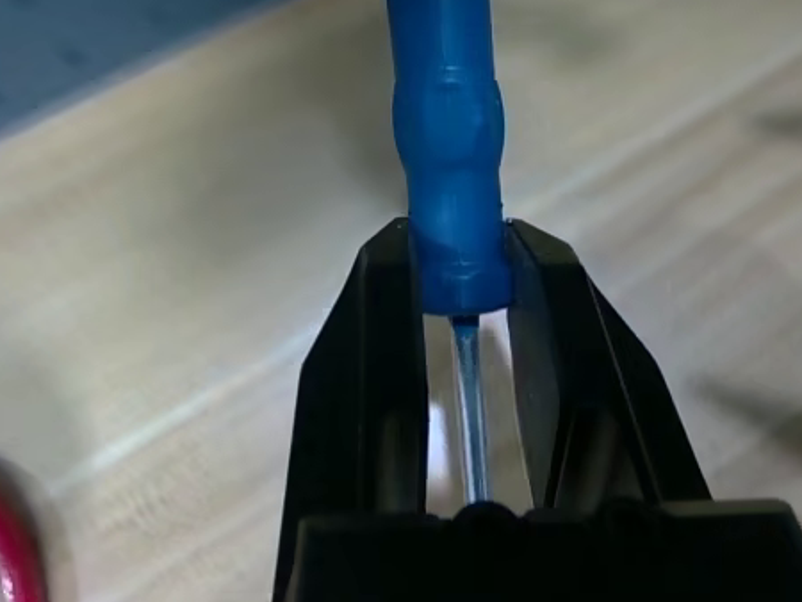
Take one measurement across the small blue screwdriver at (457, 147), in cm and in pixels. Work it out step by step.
Physical span ≈ 1.9 cm
Endpoints: (400, 150), (501, 145)
Span in pixels = √((501 − 400)² + (150 − 145)²) = 101 px
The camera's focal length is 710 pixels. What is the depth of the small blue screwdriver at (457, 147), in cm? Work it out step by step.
Depth = focal length × physical span ÷ span in pixels = 710 × 1.9 ÷ 101 = 13.4 cm
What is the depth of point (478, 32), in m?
0.130
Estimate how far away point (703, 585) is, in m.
0.057
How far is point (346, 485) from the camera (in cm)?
7.4
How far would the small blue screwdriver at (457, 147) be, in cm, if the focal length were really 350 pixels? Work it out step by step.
Depth = focal length × physical span ÷ span in pixels = 350 × 1.9 ÷ 101 = 6.6 cm
